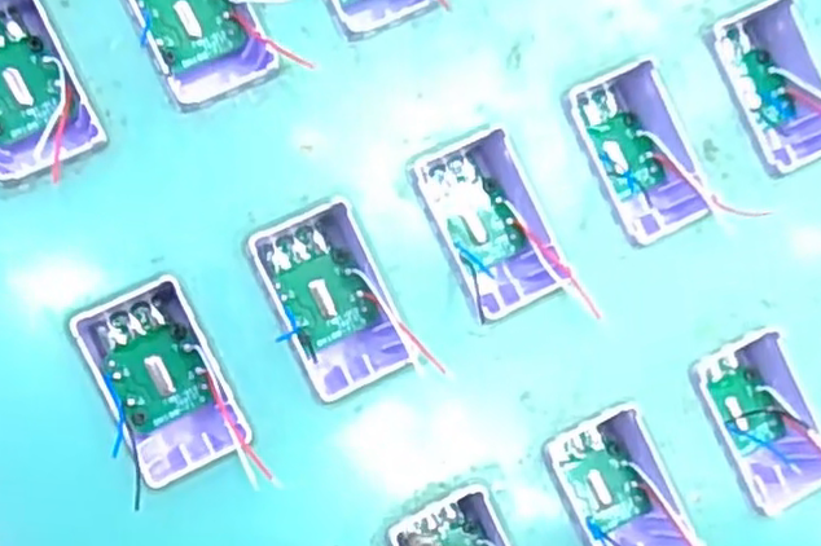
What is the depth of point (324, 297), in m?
0.148
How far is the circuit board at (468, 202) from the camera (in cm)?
15.5
